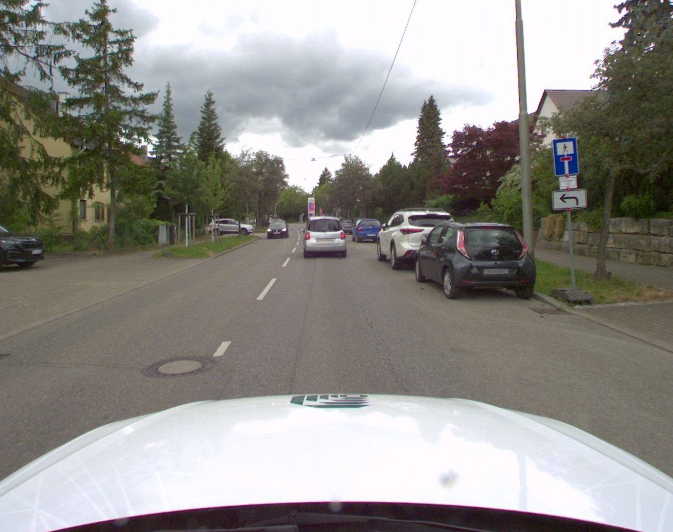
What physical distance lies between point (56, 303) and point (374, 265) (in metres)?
8.97

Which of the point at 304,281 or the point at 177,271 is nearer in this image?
the point at 304,281

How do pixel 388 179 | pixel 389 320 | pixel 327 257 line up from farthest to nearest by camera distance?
pixel 388 179, pixel 327 257, pixel 389 320

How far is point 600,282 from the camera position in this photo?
983cm

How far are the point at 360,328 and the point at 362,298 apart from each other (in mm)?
2237

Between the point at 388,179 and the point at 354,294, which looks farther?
the point at 388,179

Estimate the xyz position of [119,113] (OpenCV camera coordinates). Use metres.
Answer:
(-9.32, -6.46, 19.40)

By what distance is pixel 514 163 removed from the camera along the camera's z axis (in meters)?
27.6

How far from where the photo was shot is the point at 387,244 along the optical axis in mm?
15048

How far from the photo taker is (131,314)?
8363 mm

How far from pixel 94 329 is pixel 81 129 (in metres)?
15.7

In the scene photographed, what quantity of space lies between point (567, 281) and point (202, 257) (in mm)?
14100

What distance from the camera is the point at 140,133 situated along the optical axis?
69.8 ft

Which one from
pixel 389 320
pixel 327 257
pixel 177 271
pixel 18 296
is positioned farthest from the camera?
pixel 327 257

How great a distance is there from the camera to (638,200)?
12.9 meters

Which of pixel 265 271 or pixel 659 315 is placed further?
pixel 265 271

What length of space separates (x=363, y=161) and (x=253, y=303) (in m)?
48.3

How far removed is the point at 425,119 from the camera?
61484 mm

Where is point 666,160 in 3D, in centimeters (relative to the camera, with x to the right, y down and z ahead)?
(756, -242, 1087)

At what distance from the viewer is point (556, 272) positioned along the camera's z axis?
11664 mm

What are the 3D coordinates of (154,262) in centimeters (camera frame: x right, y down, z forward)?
(-699, -17, 1797)

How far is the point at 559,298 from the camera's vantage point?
8567 mm

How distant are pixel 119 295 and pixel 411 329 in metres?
6.86
